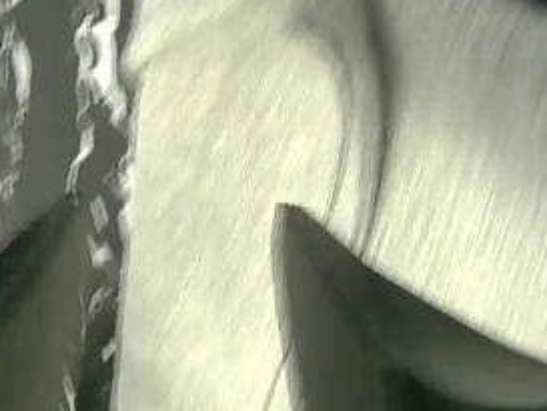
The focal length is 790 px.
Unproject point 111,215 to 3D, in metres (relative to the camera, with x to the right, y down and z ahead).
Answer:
(-0.061, 0.004, 0.293)

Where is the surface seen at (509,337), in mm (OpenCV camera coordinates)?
(53, 30, 190)

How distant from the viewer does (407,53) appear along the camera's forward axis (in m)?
0.18

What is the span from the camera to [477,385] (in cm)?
6.9

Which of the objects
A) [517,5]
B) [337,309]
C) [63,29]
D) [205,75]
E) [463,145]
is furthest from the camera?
[63,29]

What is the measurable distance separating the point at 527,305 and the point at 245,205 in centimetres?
8.4

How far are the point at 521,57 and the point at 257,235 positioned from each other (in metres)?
0.10

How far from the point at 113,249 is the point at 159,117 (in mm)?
83

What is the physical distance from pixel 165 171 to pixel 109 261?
7.6 cm

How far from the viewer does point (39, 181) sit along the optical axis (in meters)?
0.32

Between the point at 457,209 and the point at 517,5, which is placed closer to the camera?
the point at 517,5

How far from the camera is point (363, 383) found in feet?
0.25

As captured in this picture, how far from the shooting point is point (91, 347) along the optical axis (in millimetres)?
349

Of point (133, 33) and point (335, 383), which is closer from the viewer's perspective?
point (335, 383)

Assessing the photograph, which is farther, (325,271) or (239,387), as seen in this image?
(239,387)

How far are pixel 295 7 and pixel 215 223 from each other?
8.2 centimetres

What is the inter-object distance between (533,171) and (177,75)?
10.3cm

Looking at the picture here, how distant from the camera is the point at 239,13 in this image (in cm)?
19.6

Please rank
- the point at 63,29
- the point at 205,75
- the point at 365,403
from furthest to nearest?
the point at 63,29, the point at 205,75, the point at 365,403

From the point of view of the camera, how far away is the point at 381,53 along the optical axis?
181mm

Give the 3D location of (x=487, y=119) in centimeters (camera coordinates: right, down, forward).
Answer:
(4.5, -1.8, 17.0)

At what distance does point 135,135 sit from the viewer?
25.4 centimetres

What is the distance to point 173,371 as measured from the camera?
0.29 meters
